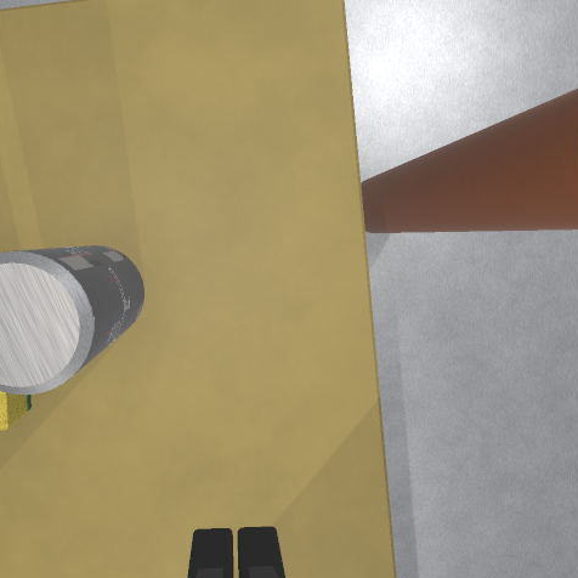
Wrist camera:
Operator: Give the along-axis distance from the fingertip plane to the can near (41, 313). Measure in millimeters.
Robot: The can near (41, 313) is 84 millimeters ahead.
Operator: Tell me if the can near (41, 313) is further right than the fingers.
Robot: nope
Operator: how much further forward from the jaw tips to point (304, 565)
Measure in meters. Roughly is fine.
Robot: I'd say 0.23 meters.
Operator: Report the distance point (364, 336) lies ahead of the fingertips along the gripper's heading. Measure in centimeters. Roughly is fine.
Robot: About 22 centimeters, forward only.
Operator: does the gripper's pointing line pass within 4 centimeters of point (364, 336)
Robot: nope
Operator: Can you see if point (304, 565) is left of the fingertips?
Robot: nope
